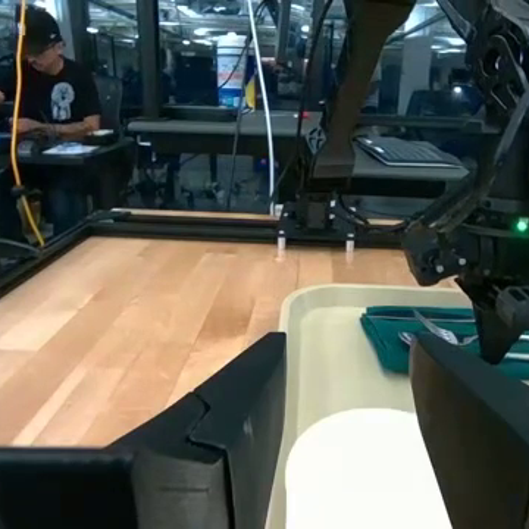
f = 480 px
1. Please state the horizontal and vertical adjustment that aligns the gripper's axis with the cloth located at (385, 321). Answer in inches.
Shift 3.1 in to the right and 6.6 in down.
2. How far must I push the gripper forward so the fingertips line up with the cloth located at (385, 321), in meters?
About 0.357 m.
